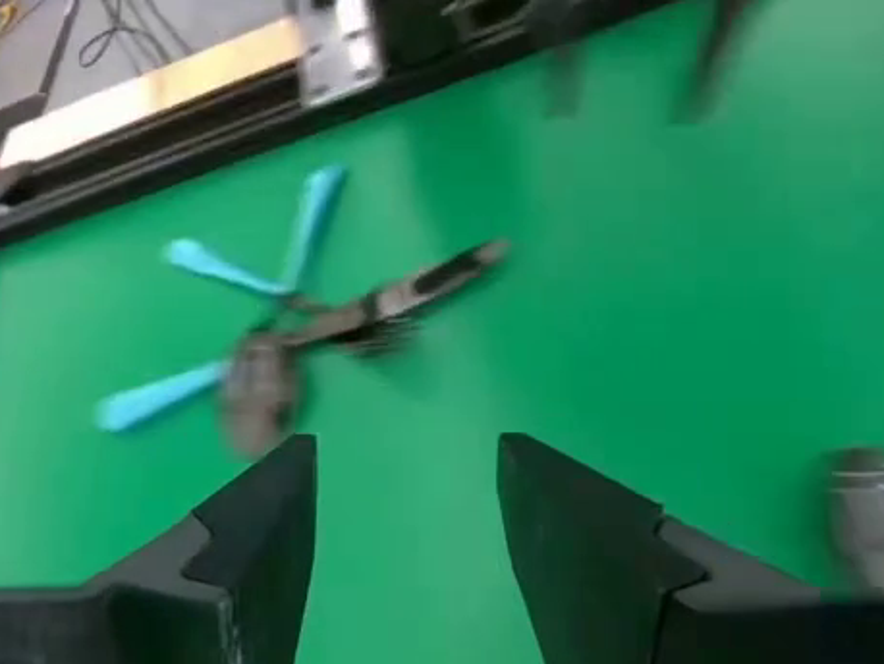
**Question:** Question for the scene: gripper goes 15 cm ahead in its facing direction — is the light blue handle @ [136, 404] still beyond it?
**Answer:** yep

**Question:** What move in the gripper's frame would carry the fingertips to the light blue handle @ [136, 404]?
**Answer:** left by 13.4 cm, down by 8.6 cm, forward by 21.2 cm

